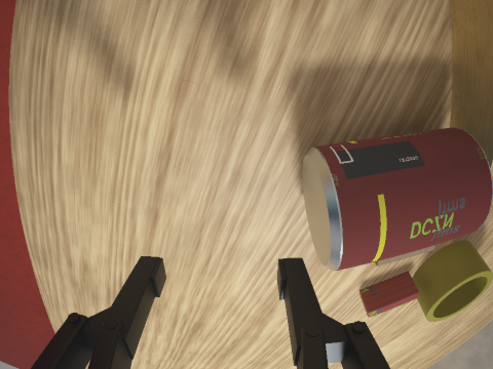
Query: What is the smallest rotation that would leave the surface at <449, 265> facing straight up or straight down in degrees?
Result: 90
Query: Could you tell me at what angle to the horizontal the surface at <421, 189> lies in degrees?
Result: 42
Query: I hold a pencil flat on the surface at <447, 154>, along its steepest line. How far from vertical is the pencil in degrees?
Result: 22
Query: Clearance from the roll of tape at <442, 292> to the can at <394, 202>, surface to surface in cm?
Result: 10
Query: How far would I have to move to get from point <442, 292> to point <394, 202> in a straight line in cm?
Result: 20
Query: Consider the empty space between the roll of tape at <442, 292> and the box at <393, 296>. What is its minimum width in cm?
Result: 1
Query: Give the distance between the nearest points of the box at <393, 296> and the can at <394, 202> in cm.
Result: 11
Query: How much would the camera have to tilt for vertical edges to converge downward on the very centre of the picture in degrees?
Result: 35
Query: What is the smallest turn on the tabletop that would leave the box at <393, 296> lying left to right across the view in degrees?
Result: 20
